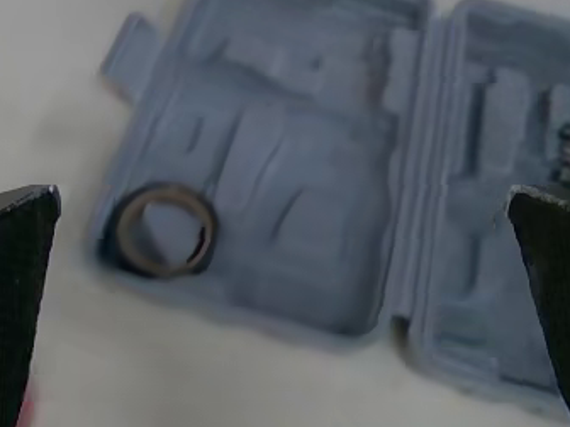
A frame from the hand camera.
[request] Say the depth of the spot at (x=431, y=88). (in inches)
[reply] 12.1in
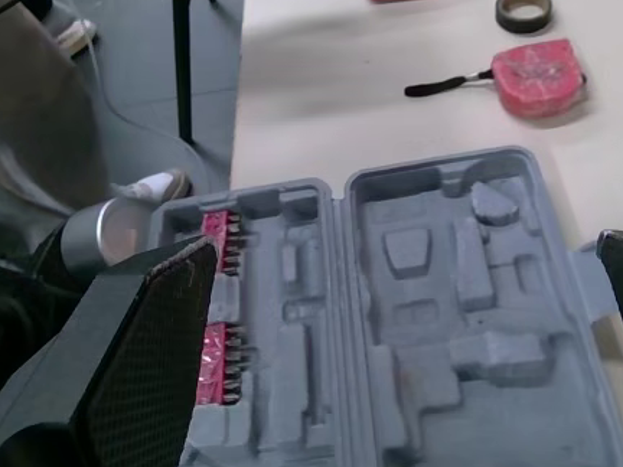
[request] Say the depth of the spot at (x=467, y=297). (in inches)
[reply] 12.0in
